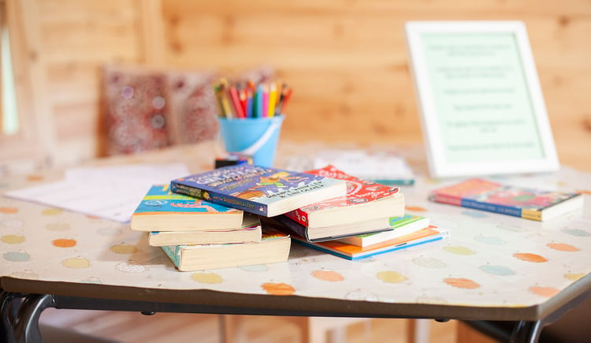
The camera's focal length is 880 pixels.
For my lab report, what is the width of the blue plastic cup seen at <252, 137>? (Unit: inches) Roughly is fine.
Roughly 4 inches.
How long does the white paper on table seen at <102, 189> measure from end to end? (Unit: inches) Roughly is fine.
Probably 11 inches.
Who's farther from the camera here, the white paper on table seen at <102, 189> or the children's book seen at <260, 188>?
The white paper on table is more distant.
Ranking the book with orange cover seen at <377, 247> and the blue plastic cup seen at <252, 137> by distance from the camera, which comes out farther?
Farther: the blue plastic cup
